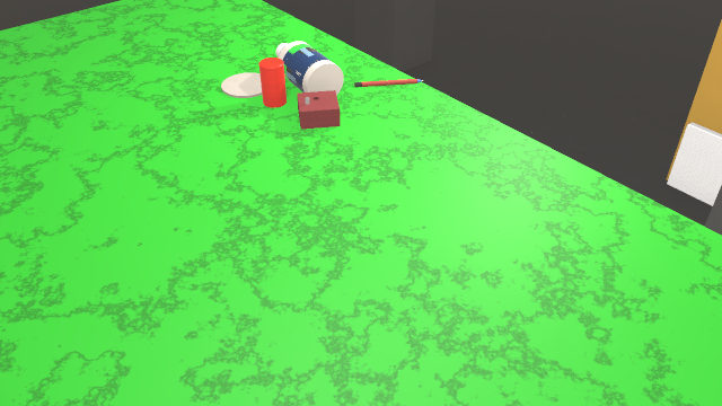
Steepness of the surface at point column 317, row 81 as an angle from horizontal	90°
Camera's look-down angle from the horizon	38°
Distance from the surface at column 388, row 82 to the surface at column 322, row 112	17.6 centimetres
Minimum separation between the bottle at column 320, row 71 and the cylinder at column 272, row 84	1.7 centimetres
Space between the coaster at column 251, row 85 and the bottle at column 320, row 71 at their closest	2.2 centimetres
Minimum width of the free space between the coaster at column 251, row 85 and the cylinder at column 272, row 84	1.7 centimetres
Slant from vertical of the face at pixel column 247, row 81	90°
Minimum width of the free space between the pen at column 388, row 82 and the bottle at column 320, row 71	3.8 centimetres
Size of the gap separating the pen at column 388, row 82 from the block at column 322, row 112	7.4 centimetres
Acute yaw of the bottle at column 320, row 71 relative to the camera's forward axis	33°
